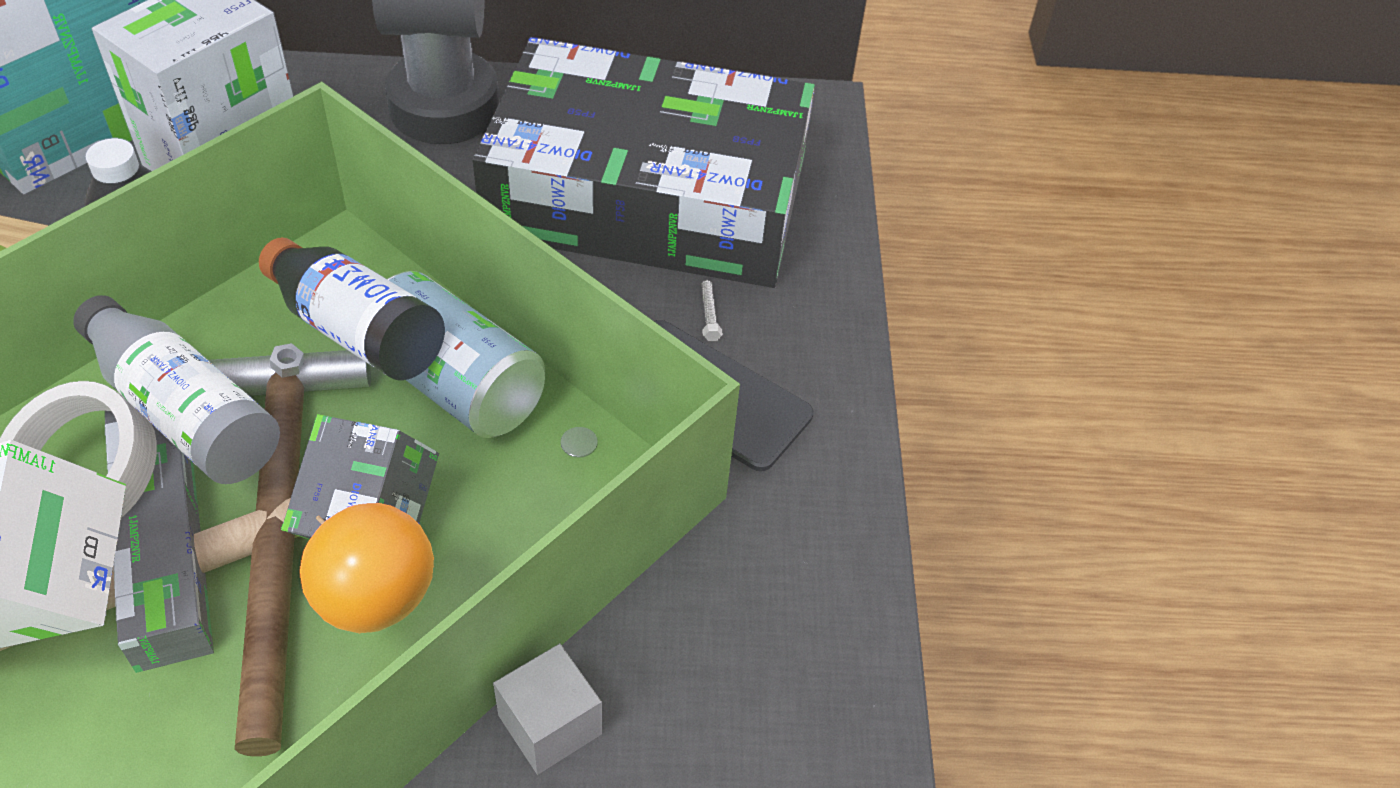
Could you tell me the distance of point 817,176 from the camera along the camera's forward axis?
1067 mm

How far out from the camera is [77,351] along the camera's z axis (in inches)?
34.81

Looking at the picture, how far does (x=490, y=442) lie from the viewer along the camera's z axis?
34.35 inches

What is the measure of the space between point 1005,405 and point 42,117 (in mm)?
1194

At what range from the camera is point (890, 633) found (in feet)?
2.623

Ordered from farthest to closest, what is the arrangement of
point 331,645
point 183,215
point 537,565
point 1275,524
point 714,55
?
point 1275,524 > point 714,55 > point 183,215 > point 331,645 > point 537,565

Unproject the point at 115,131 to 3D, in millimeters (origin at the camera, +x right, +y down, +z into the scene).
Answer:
(-471, -211, 1032)

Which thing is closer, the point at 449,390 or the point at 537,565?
the point at 537,565

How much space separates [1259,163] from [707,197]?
146.4 centimetres

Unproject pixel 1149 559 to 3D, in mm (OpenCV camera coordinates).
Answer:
(551, 203, 1573)

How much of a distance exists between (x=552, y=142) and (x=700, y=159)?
0.365ft

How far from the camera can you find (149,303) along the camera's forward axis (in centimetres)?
90.9

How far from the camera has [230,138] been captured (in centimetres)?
88.1

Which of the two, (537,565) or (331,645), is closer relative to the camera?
(537,565)

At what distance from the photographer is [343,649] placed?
30.30 inches

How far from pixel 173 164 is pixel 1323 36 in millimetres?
1941

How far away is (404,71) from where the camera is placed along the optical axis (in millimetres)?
1070
